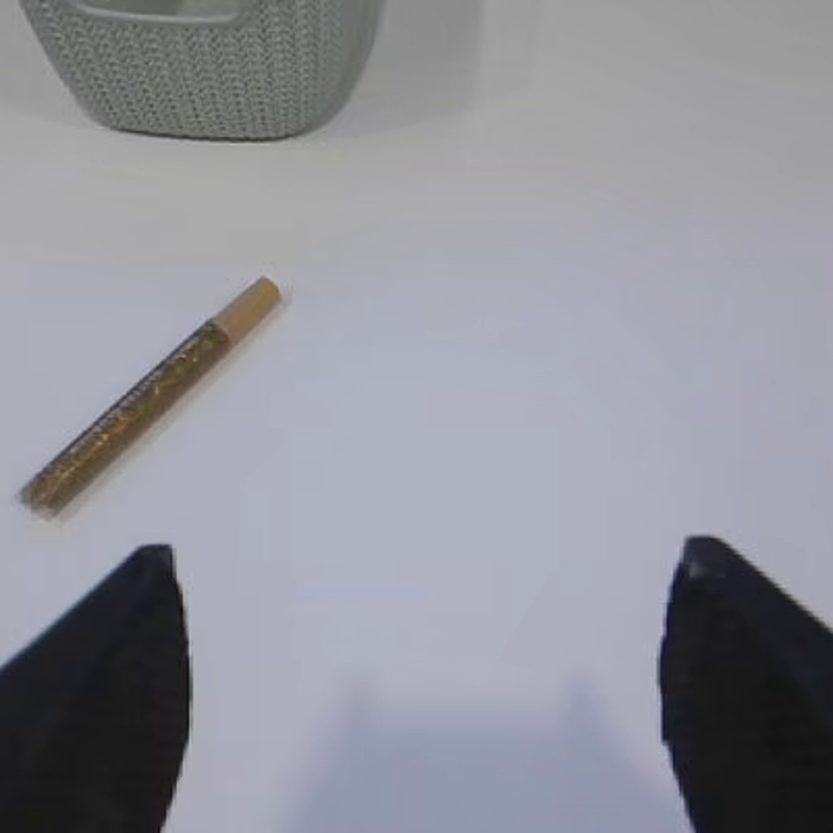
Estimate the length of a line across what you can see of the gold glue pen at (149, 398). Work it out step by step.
True size ≈ 12.9 cm
Edges: (32, 508), (274, 283)
Size in pixels = √((274 - 32)² + (508 - 283)²) = 330 px
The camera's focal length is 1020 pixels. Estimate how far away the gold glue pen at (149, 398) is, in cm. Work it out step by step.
Distance = focal length · true size / size in pixels = 1020 · 12.9 / 330 = 39.9 cm
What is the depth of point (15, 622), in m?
0.345
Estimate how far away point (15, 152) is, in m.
0.487
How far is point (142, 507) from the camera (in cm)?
37.2
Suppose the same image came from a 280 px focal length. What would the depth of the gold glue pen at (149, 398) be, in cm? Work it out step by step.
Distance = focal length · true size / size in pixels = 280 · 12.9 / 330 = 10.9 cm
